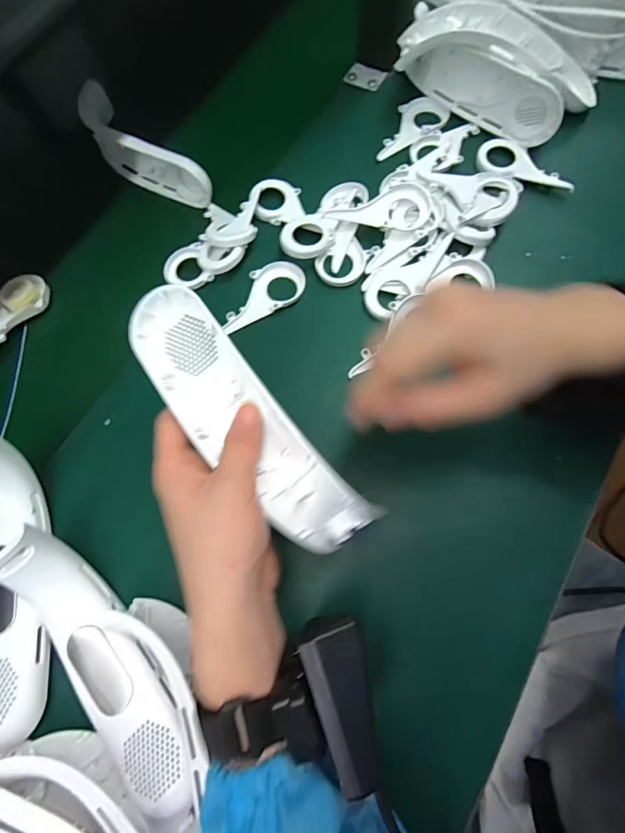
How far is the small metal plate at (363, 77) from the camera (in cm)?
46.2
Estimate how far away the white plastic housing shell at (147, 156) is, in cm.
43.5
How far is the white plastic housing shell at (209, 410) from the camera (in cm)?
25.5
